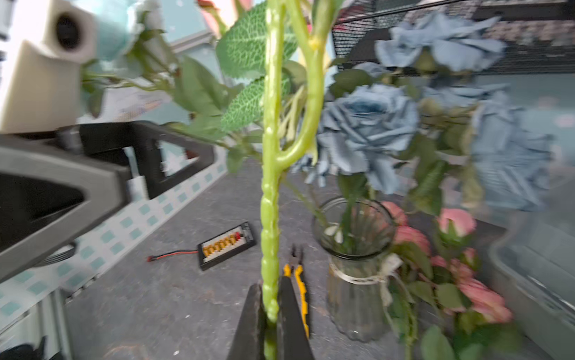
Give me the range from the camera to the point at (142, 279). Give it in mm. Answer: It's roughly 574 millimeters from the lens.
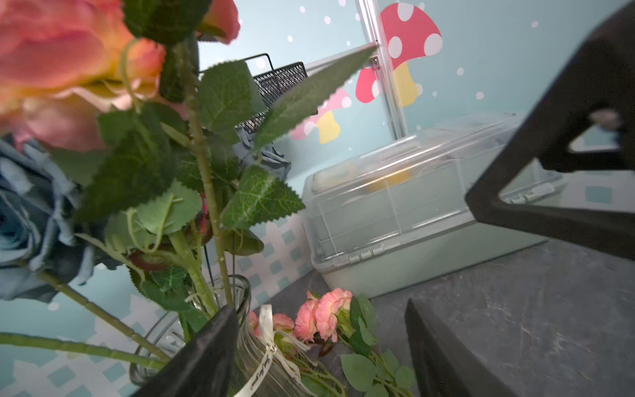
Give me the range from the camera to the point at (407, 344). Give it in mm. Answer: It's roughly 322 millimeters from the lens.
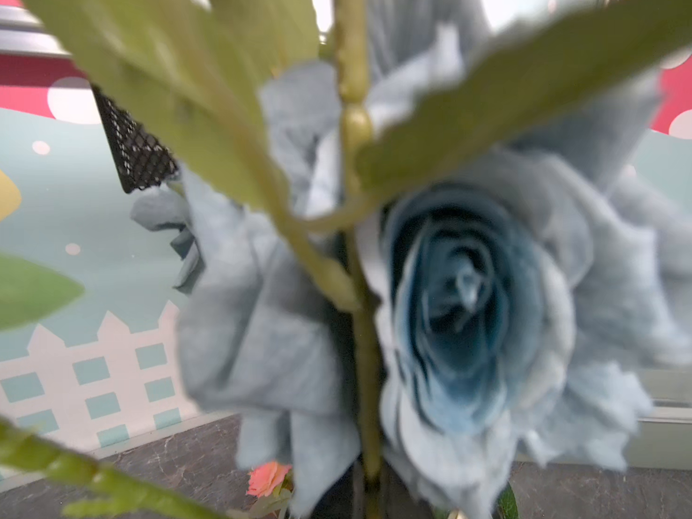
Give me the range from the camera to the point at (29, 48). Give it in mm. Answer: It's roughly 265 millimeters from the lens.
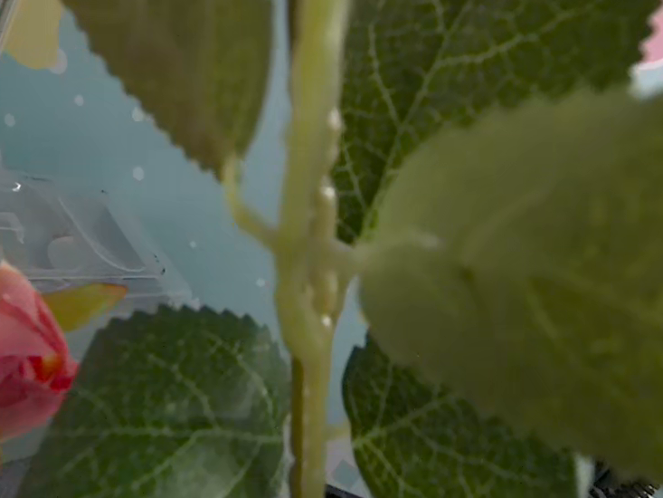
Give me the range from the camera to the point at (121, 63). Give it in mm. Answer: It's roughly 69 millimeters from the lens.
